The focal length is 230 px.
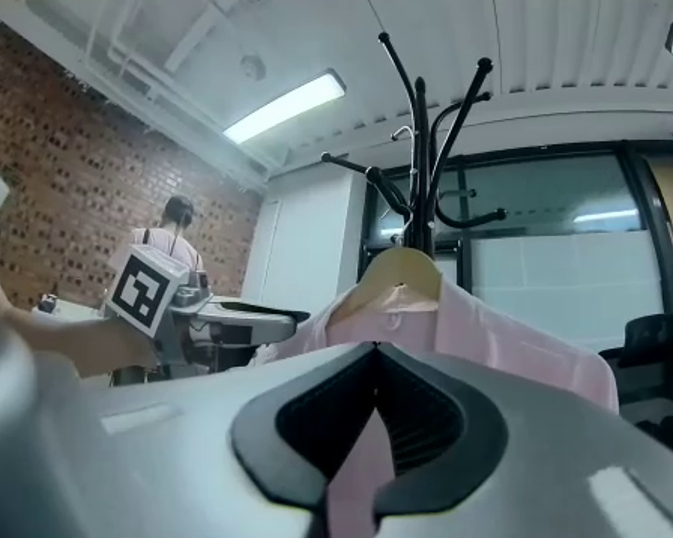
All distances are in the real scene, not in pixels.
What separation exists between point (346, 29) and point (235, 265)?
8.105 feet

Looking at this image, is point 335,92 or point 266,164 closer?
point 335,92

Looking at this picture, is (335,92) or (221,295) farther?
(221,295)

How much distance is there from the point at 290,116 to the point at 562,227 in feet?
7.44

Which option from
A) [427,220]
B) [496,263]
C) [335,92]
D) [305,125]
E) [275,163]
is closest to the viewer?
[427,220]

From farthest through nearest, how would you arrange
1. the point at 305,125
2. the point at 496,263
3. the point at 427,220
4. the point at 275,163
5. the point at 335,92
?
the point at 275,163, the point at 305,125, the point at 496,263, the point at 335,92, the point at 427,220

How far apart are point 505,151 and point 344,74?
1557 mm

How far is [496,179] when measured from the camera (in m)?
1.60

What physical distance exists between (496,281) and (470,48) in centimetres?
173.6

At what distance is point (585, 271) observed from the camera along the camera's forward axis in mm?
1050

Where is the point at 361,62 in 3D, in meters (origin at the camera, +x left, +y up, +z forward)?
(-0.121, 1.527, 1.282)

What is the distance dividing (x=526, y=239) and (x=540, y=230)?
0.15 metres

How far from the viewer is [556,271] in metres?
1.19

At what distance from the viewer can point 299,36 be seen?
1138 millimetres

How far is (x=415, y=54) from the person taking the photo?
1119mm

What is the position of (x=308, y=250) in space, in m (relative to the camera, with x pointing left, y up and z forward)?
(0.261, 0.173, 2.135)

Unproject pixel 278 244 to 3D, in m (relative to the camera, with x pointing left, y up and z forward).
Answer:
(0.619, 0.256, 2.426)

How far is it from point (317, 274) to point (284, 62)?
1.77 m

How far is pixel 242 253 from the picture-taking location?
104.42 inches

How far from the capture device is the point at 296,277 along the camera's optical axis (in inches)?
84.68

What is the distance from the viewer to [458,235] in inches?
63.77

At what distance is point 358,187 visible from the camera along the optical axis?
2115 mm

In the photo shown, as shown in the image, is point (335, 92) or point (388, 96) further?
point (388, 96)
